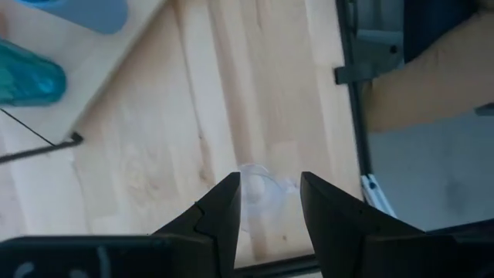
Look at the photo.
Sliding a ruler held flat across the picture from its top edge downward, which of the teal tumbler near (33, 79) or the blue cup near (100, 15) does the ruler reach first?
The blue cup
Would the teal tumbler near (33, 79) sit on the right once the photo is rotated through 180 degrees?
Yes
